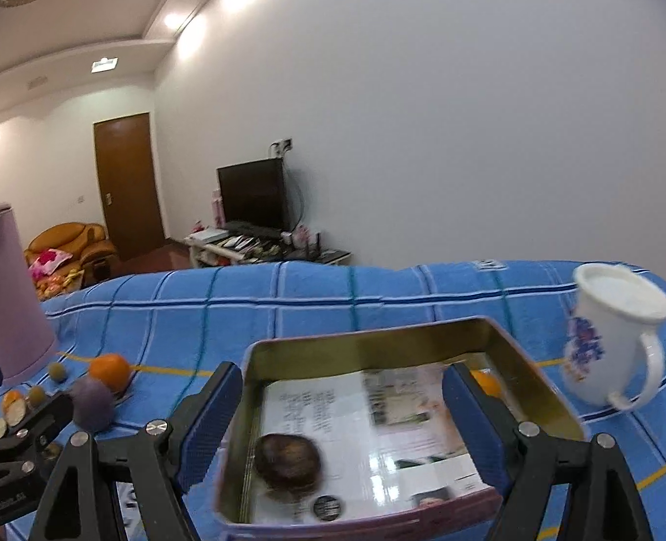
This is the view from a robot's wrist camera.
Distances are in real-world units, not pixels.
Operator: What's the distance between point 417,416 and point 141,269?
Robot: Looks like 3794 mm.
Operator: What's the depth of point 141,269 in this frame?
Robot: Depth: 3133 mm.
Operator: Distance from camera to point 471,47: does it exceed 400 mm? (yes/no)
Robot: Yes
